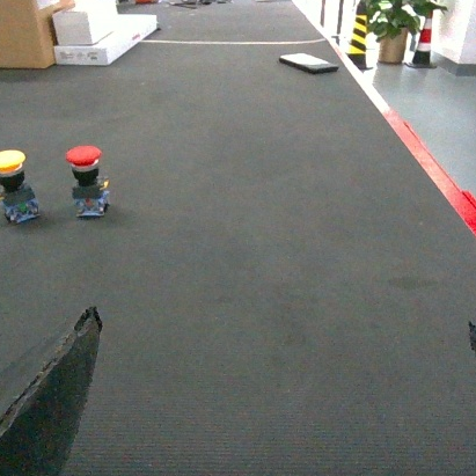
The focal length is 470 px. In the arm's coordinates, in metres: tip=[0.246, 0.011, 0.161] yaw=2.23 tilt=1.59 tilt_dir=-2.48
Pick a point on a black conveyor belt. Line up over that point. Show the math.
Black conveyor belt: at (285, 280)
Where the gripper would land: below the picture
Gap right in the picture: about 0.032 m
Gap up in the picture: about 0.294 m
Picture right, in the arm's axes = (cos(yaw), sin(yaw)) = (cos(2.23), sin(2.23)) = (-0.612, 0.790)
Picture up, in the arm's axes = (-sin(yaw), cos(yaw)) = (-0.790, -0.612)
Move = gap right * picture right + gap up * picture up = 0.032 * (-0.612, 0.790) + 0.294 * (-0.790, -0.612) = (-0.252, -0.155) m
New position = tip + move = (0.246, 0.011) + (-0.252, -0.155) = (-0.006, -0.144) m
Length of the move = sqrt((-0.252)^2 + (-0.155)^2) = 0.296 m
Lined up before the move (within 0.02 m)? 0.296 >= 0.02, so no
